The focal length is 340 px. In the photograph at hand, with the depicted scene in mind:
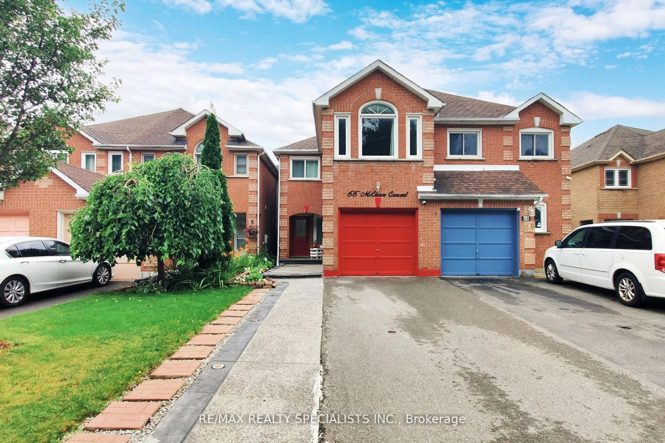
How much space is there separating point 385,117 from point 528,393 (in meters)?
10.1

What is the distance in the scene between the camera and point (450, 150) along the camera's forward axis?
47.9ft

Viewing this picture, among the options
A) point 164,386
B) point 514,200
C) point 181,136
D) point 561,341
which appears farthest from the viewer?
point 181,136

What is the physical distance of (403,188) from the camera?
11891 millimetres

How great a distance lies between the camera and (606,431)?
297 cm

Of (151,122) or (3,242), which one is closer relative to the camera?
(3,242)

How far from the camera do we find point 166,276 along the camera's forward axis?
10.3 m

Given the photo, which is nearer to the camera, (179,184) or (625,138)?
(179,184)

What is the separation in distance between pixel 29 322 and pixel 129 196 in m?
3.53

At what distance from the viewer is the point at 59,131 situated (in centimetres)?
578

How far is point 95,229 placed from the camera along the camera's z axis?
8.73 metres

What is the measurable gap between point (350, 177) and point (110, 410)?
382 inches

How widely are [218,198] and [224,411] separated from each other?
7.51 metres

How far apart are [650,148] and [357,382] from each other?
23.1m

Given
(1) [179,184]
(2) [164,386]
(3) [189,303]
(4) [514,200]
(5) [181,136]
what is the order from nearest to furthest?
(2) [164,386] → (3) [189,303] → (1) [179,184] → (4) [514,200] → (5) [181,136]

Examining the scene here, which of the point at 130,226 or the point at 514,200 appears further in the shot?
the point at 514,200

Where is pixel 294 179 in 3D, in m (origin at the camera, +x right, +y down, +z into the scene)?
(-1.99, -2.21, 17.72)

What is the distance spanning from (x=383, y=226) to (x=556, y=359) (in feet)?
25.7

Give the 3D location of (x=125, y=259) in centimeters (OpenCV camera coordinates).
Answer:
(-833, 154, 1361)

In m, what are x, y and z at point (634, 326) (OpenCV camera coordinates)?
(5.53, 1.93, 6.17)

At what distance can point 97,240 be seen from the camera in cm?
869

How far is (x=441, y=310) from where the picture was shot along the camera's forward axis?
7.33 m

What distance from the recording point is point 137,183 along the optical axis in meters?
8.90
